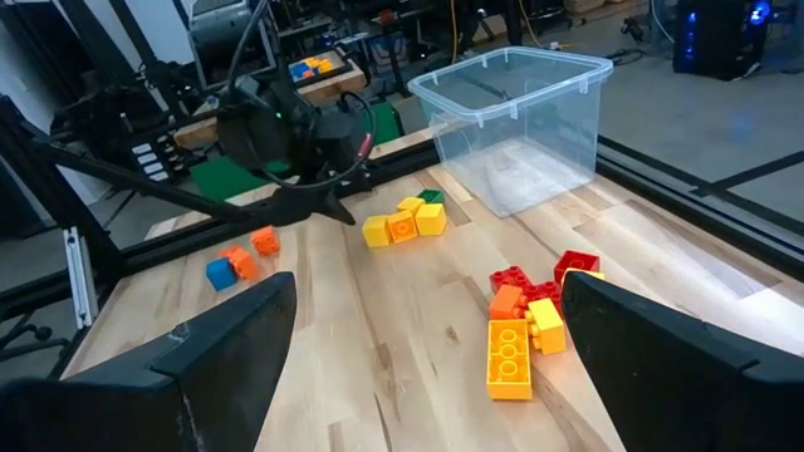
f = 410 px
- Distance check: which is closer to the gripper's fingertips, the yellow cube at x=431, y=217 or the yellow block at x=509, y=387?
[1] the yellow cube
[2] the yellow block
- [2]
- Suppose the gripper slides to the right. Is it moving away from the orange block at x=509, y=301?
[1] Yes
[2] No
- [2]
- To end up at the yellow cube at x=431, y=217, does the orange block at x=509, y=301 have to move farther from the camera or closer to it?
[1] closer
[2] farther
- [2]
- To land on the orange block at x=509, y=301, should the yellow cube at x=431, y=217 move up or down on screen?
[1] up
[2] down
- [2]
